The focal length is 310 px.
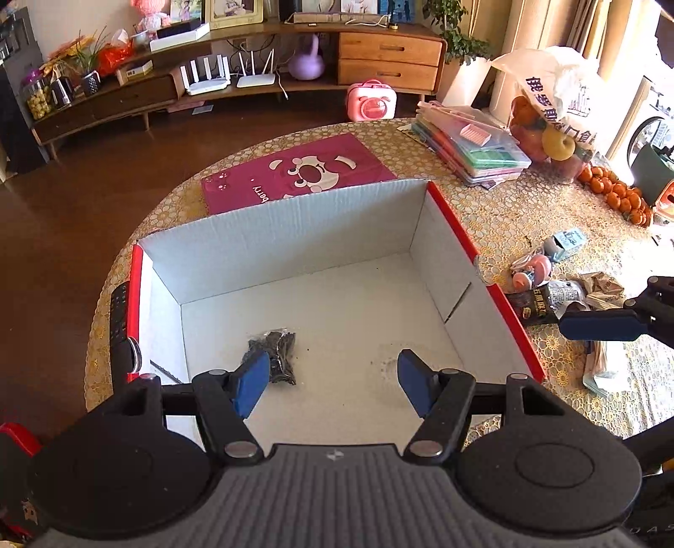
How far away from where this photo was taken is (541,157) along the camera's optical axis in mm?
423

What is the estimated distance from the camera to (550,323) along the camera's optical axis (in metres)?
0.275

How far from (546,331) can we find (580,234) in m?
0.160

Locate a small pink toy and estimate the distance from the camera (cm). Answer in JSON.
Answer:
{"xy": [533, 270], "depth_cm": 30.0}

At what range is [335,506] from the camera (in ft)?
0.145

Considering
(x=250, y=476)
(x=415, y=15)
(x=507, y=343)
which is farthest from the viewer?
(x=415, y=15)

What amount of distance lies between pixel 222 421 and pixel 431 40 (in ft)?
4.191

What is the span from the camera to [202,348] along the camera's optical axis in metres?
0.283

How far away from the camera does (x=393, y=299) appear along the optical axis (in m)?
0.315

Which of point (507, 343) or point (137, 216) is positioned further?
point (137, 216)

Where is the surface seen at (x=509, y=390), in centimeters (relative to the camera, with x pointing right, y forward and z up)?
(5.1, 7.8, -3.3)

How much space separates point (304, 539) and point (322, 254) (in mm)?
286

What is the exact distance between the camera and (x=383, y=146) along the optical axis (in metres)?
0.445

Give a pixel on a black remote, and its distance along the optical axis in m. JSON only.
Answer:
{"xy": [119, 325], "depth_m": 0.278}

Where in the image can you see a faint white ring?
(388,363)

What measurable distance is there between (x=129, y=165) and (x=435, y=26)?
163.1cm

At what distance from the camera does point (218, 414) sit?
0.071 metres

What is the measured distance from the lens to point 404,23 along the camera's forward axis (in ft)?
3.061

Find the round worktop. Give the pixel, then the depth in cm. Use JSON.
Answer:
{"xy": [506, 211], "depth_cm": 38.6}

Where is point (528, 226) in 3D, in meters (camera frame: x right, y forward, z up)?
(0.271, 0.375, 0.075)

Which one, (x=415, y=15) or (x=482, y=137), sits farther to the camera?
(x=415, y=15)
